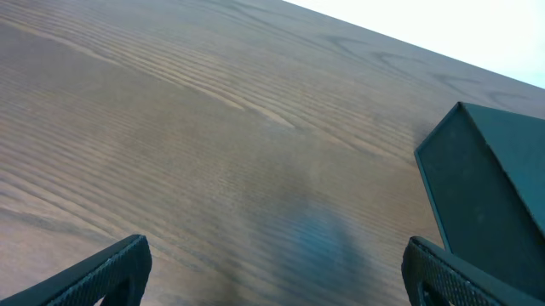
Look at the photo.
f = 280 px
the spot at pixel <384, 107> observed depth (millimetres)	384
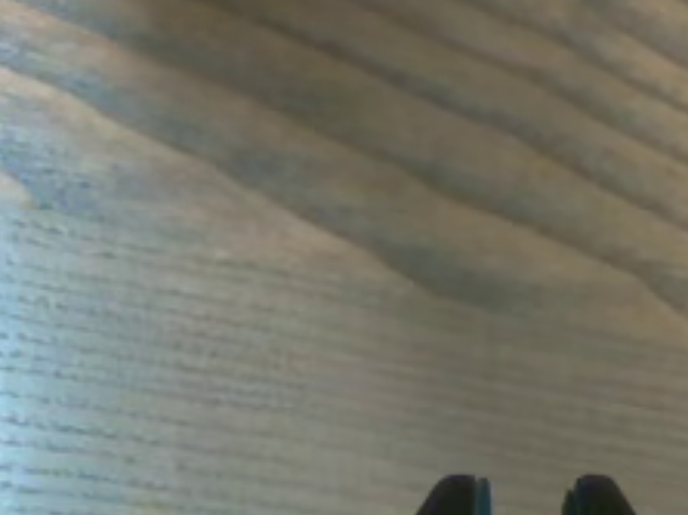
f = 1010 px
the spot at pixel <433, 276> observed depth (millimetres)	214
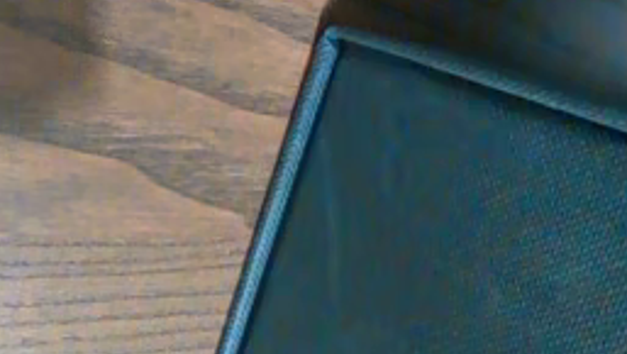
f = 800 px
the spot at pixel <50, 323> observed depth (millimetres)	130
